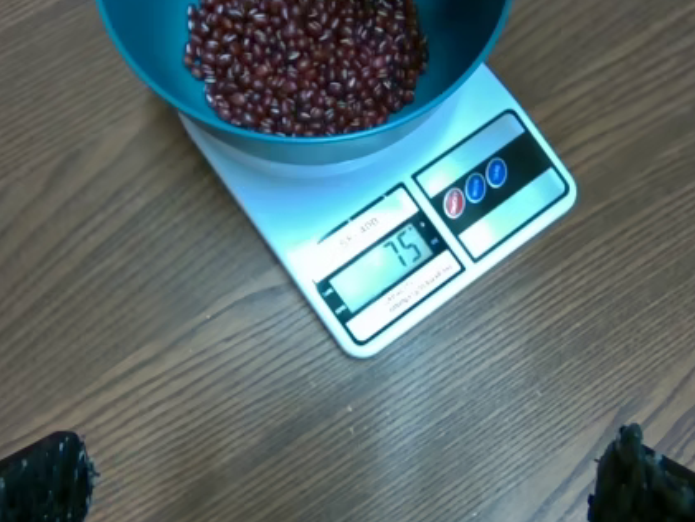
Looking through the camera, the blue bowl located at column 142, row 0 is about 0.23 metres away.
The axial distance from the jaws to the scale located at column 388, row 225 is 0.19 metres.
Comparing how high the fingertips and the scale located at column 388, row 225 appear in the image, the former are lower.
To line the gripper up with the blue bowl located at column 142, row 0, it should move 0.09 metres left and 0.08 metres up.
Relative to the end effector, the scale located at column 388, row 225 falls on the right.
